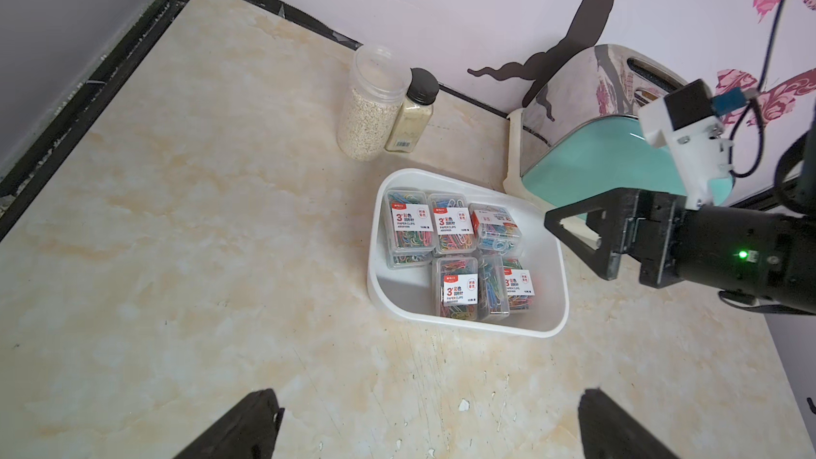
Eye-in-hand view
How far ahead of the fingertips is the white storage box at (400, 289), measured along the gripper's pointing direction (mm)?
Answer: Estimated 244mm.
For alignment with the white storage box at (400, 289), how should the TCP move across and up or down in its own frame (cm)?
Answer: Go 2.4cm to the left and 14.2cm down.
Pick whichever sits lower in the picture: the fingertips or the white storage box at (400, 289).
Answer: In the picture, the fingertips appear lower than the white storage box at (400, 289).
